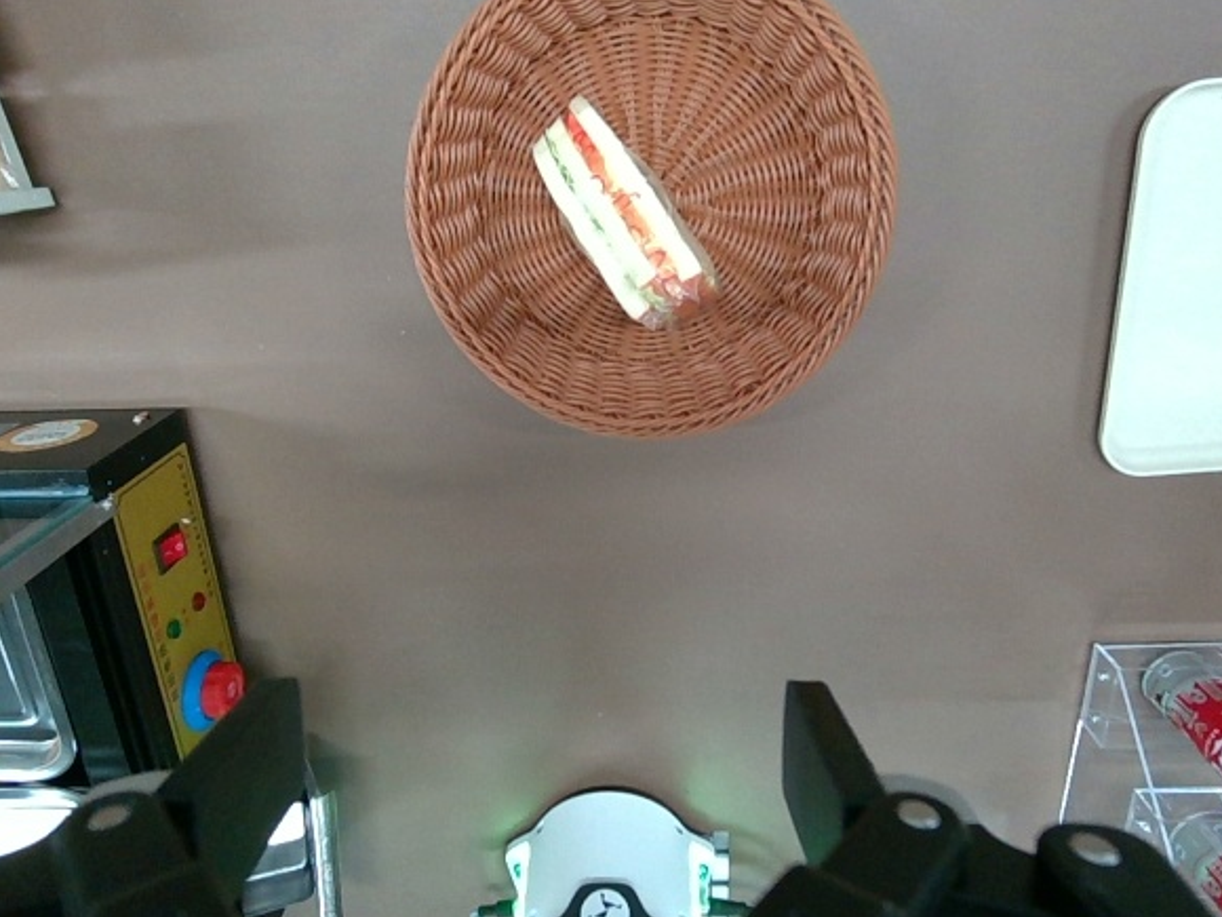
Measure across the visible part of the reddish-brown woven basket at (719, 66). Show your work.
True size ≈ 28.6 cm
Edges: (409, 183), (892, 183)
Size in the image = 892 − 409 = 483 px
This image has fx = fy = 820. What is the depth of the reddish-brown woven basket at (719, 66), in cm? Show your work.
Depth = focal length × true size ÷ size in the image = 820 × 28.6 ÷ 483 = 48.6 cm
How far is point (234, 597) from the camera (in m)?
0.665
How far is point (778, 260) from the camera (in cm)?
53.8
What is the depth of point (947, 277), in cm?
55.3
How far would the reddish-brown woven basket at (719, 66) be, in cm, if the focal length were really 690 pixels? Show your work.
Depth = focal length × true size ÷ size in the image = 690 × 28.6 ÷ 483 = 40.9 cm
